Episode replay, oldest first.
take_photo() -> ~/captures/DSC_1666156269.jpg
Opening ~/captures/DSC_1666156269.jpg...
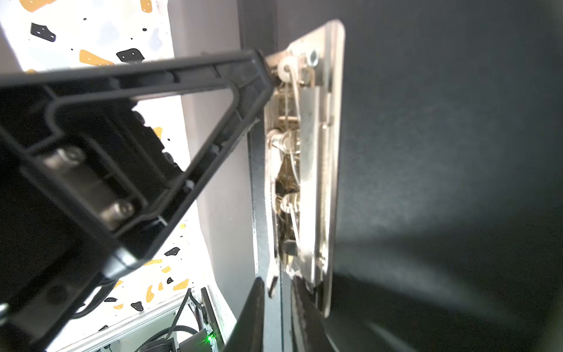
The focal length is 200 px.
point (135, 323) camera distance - 0.610 meters.
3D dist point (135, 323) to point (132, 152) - 0.797 meters.
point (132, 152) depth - 0.074 meters.
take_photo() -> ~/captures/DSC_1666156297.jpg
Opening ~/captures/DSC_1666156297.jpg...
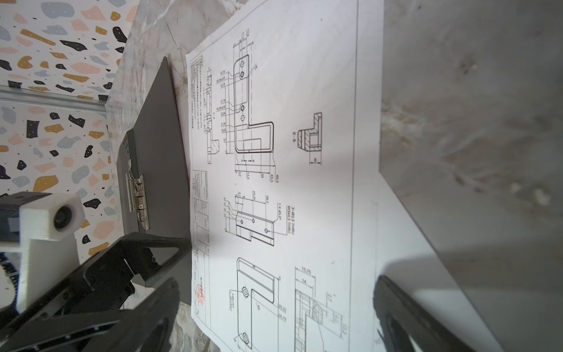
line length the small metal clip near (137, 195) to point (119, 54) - 0.372 meters.
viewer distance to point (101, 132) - 0.710 meters.
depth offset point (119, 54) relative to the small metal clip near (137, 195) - 0.114 meters.
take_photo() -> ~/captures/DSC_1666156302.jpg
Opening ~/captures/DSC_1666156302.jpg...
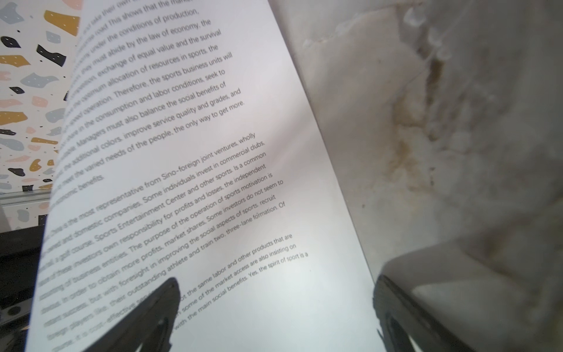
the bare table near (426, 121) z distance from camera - 0.078 meters.
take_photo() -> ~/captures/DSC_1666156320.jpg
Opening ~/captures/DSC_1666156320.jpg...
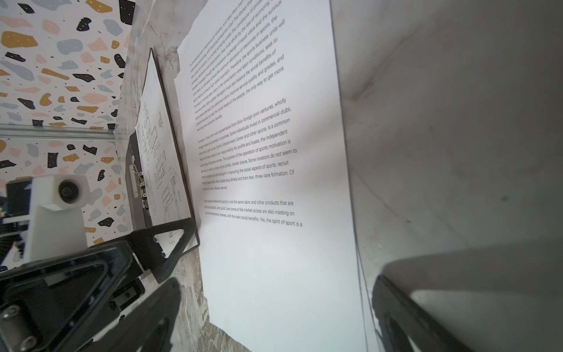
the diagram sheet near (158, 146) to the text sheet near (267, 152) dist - 0.274 meters.
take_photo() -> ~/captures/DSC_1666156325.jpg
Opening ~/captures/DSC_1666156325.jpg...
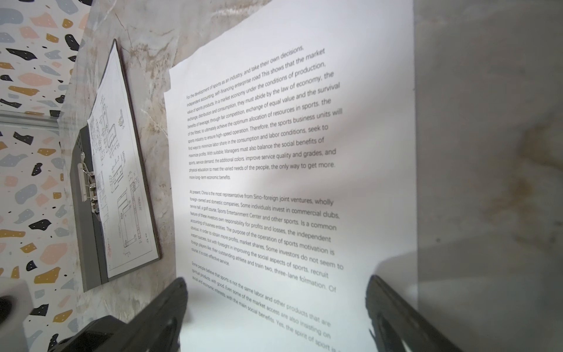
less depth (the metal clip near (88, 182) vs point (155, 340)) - Point (155, 340).
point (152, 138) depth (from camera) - 0.236 meters.
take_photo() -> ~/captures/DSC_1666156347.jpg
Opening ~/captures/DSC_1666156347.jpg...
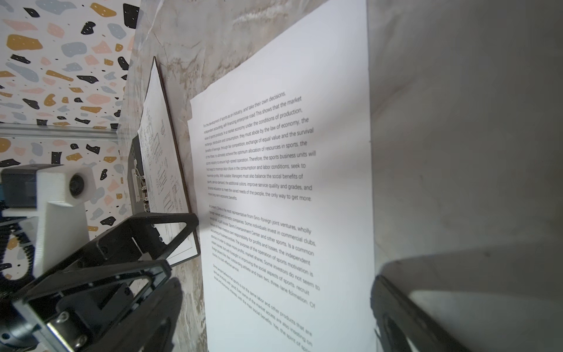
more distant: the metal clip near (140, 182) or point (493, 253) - The metal clip near (140, 182).
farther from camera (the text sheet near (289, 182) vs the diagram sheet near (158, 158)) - The diagram sheet.
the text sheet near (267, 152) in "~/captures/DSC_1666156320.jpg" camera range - 0.145 meters.
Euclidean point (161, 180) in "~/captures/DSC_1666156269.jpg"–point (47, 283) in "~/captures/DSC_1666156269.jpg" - 0.042 meters.
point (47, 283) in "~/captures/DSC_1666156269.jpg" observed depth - 0.060 meters.
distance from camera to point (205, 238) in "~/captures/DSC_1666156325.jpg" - 0.177 meters.
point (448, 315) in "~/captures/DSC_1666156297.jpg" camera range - 0.078 meters.
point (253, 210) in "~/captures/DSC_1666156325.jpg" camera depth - 0.141 meters.
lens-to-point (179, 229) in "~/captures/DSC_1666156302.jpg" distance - 0.124 meters.
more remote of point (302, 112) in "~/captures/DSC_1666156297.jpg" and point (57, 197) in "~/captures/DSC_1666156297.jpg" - Point (57, 197) in "~/captures/DSC_1666156297.jpg".
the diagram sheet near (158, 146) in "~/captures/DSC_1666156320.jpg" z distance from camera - 0.335 meters.
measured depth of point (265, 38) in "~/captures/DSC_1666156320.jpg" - 0.137 meters.
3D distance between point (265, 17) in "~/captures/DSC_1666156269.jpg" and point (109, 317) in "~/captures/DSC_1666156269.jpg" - 0.838 meters.
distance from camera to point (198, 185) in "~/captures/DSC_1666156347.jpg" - 0.240 meters.
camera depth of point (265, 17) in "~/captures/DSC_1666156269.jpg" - 0.075 meters.
